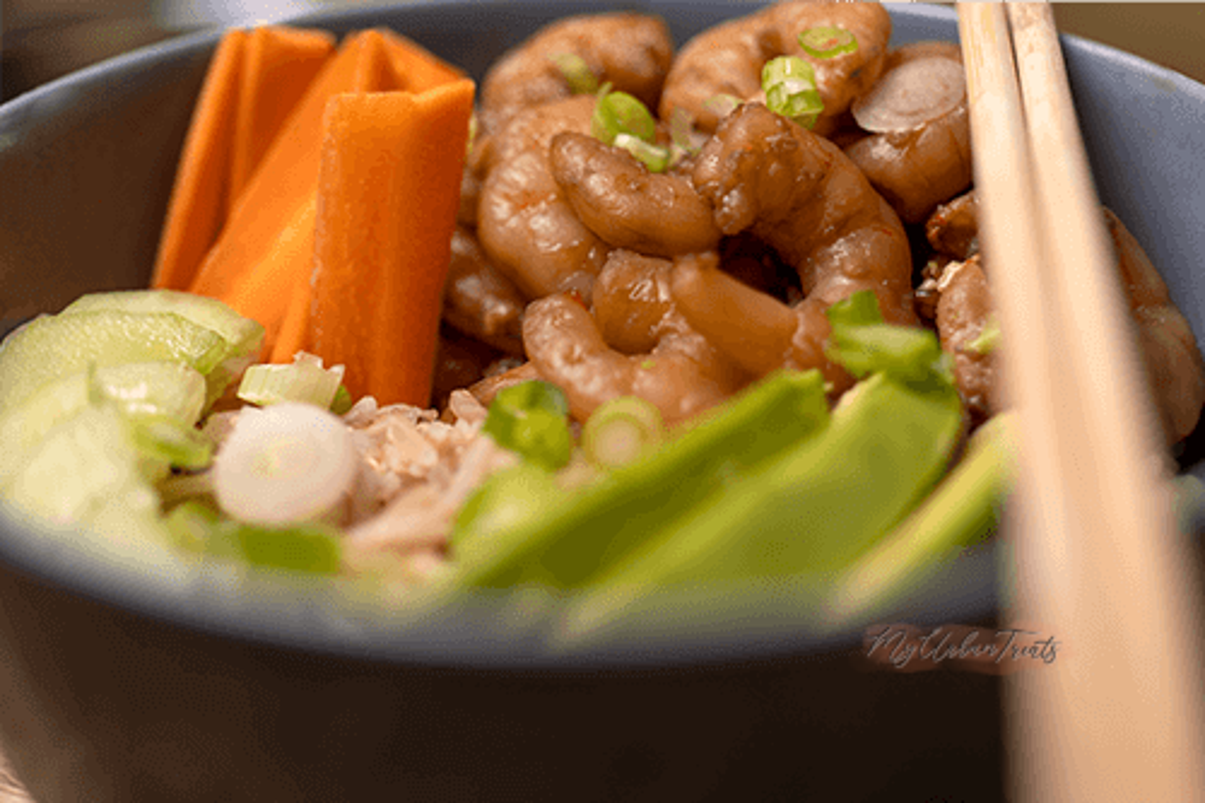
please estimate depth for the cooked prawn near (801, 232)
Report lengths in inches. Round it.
7
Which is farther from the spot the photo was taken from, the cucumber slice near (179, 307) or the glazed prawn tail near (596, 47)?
glazed prawn tail
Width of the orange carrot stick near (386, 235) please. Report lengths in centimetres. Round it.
2
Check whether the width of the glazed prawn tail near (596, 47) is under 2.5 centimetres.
yes
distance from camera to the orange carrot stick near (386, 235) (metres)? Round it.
0.18
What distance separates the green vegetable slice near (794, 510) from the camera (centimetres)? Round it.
12
